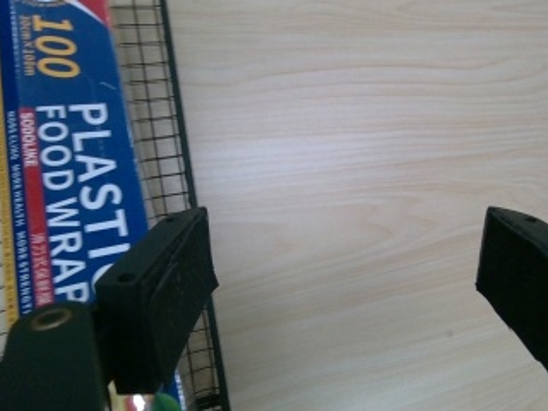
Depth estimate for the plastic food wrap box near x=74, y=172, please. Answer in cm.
In camera coordinates, the plastic food wrap box near x=74, y=172 has a depth of 15.3 centimetres.

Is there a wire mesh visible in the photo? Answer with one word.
Yes

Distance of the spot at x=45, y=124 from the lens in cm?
The distance between the lens and the spot at x=45, y=124 is 15.7 centimetres.

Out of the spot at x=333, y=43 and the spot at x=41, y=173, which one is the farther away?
Comparing how far the spot at x=333, y=43 and the spot at x=41, y=173 are from the camera, the farther is the spot at x=333, y=43.

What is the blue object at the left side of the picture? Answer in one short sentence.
It is a box of plastic food wrap.

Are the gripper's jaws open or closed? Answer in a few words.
Open

